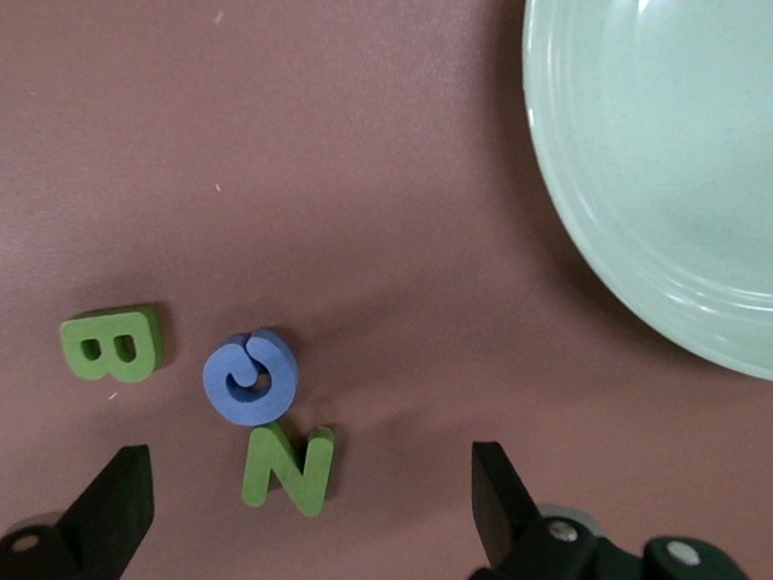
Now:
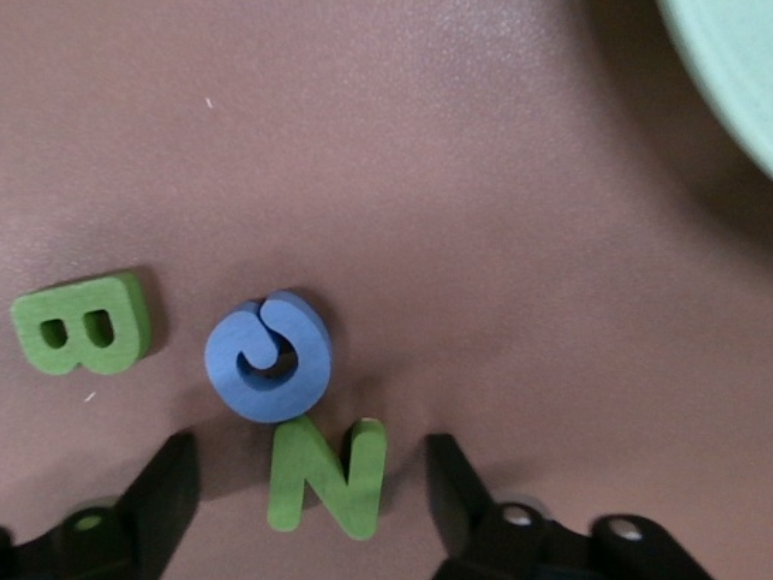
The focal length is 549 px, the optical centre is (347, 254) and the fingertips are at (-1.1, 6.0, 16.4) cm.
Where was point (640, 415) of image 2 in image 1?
[520, 436]
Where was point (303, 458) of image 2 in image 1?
[271, 454]
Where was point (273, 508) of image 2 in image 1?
[246, 488]
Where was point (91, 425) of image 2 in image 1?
[112, 417]
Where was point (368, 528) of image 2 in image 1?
[316, 508]
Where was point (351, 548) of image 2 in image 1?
[302, 521]
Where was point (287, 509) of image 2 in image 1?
[256, 490]
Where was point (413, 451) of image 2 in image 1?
[355, 453]
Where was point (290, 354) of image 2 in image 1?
[266, 376]
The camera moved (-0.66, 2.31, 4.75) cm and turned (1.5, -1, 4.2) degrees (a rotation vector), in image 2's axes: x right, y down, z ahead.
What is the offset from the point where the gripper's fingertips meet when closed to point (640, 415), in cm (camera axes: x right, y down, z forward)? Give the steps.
In image 1: (520, 436)
Lens distortion: small
Corrected for the turn = (520, 436) rotated by (-1.5, 1, -4.2) degrees = (546, 439)
Disparity in x = 546 - 640 = -94 px
Pixels from centre = 546 - 347 = 199 px
Depth = (focal length * move right - pixels from centre * move ahead) / disparity = (549 * (-0.66) - 199 * 4.75) / (-94) = (-362.34 - 945.25) / (-94) = -1307.59 / (-94) = 13.9 cm
Right of the camera = (x - centre x) * depth / focal length = (640 - 347) * 13.9 / 549 = 7.4 cm
Down from the camera = (y - centre y) * depth / focal length = (415 - 254) * 13.9 / 549 = 4.1 cm
Offset = (right, down, depth) - fingertips = (7.4, 4.1, 13.9) - (-1.1, 6.0, 16.4) = (8.5, -1.9, -2.5) cm
Between the fingers? no
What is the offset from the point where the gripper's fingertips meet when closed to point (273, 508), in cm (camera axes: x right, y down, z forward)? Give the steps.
In image 1: (246, 488)
Lens distortion: small
Corrected for the turn = (246, 488) rotated by (-1.5, 1, -4.2) degrees = (273, 511)
Disparity in y = 511 - 508 = 3 px, too small to triangulate
Depth ~ 14.4 cm
Right of the camera = (x - centre x) * depth / focal length = (273 - 347) * 14.4 / 549 = -1.9 cm
Down from the camera = (y - centre y) * depth / focal length = (508 - 254) * 14.4 / 549 = 6.7 cm
Offset = (right, down, depth) - fingertips = (-1.9, 6.7, 14.4) - (-1.1, 6.0, 16.4) = (-0.8, 0.7, -2.0) cm
Between the fingers? yes
